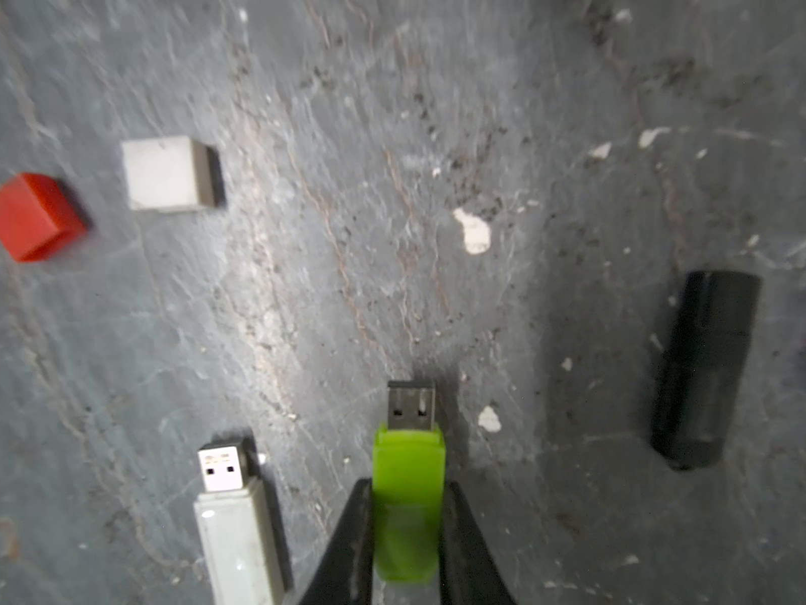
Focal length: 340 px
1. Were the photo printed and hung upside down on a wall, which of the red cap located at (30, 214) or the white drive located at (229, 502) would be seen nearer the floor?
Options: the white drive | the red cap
the red cap
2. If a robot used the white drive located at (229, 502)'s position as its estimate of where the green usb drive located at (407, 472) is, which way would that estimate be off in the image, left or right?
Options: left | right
left
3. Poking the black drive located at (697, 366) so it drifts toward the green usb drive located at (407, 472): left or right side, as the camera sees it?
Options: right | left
right
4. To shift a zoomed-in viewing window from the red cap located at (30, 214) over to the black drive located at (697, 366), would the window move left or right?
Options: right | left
right
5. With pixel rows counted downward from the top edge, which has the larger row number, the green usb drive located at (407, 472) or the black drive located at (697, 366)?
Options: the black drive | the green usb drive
the green usb drive
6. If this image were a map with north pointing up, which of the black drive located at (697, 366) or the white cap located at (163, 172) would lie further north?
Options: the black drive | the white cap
the white cap
